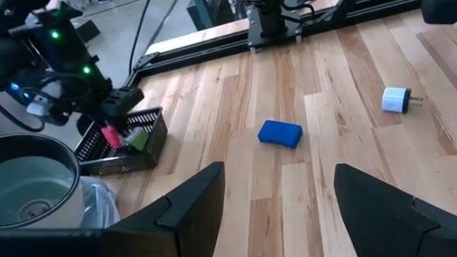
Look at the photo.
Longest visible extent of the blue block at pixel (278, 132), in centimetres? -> That's around 6.1 centimetres.
